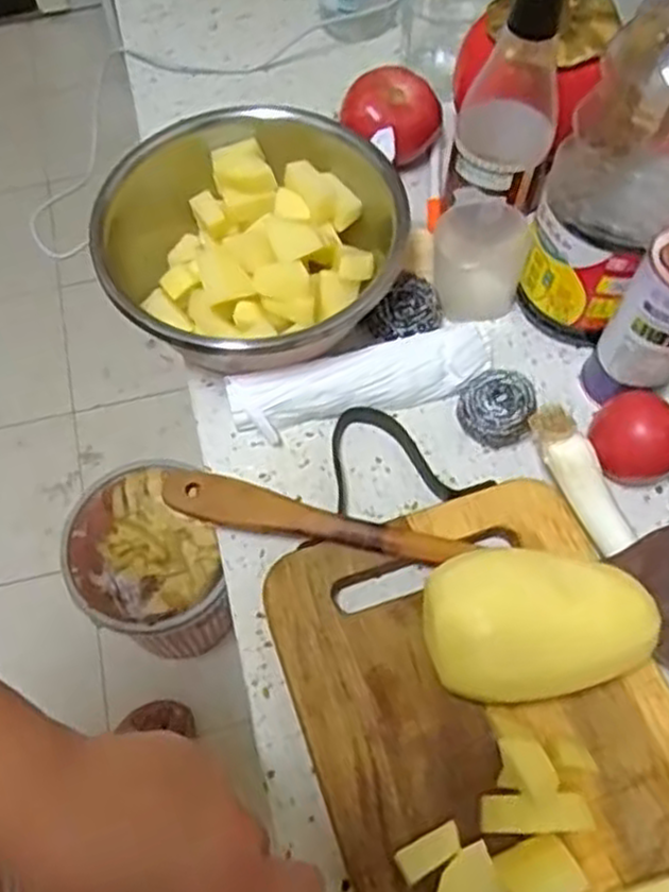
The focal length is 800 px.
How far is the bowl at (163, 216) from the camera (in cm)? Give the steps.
Opposite edges: (89, 235), (410, 235)
Real size ≈ 23.3 cm
Size in the image = 410 − 89 = 321 px
Distance = focal length × real size ÷ size in the image = 800 × 23.3 ÷ 321 = 58.1 cm
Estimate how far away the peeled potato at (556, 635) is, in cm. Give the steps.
Opposite edges: (422, 623), (660, 623)
Real size ≈ 12.8 cm
Size in the image = 660 − 422 = 238 px
Distance = focal length × real size ÷ size in the image = 800 × 12.8 ÷ 238 = 43.0 cm
